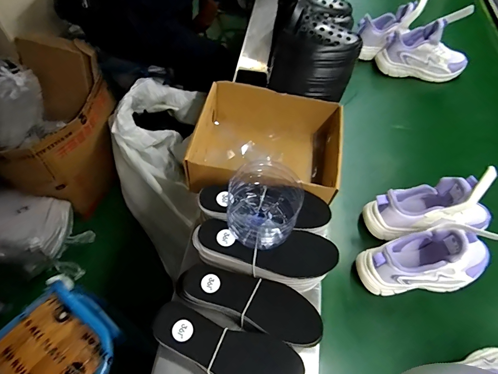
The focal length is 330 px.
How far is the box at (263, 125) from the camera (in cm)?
65.5
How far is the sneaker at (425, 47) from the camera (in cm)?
89.0
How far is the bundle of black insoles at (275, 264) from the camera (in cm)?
50.5
